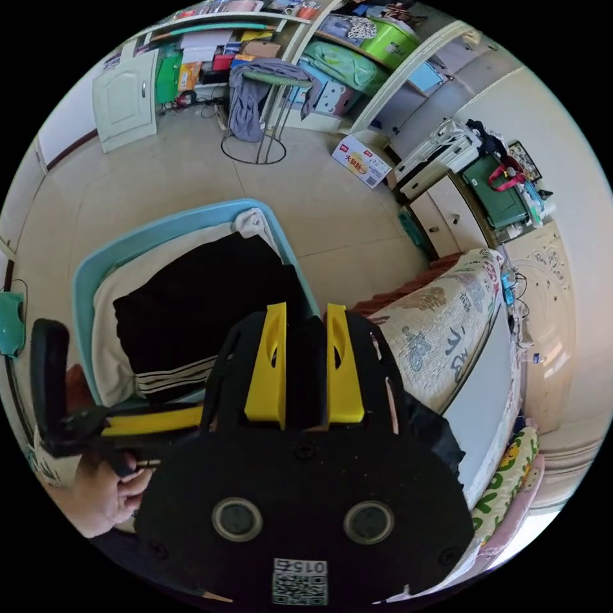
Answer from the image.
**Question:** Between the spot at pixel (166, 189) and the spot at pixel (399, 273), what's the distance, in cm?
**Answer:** ~143.7 cm

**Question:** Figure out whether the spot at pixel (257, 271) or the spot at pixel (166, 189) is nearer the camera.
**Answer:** The spot at pixel (257, 271)

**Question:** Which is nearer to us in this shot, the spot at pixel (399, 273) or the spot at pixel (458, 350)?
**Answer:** The spot at pixel (458, 350)

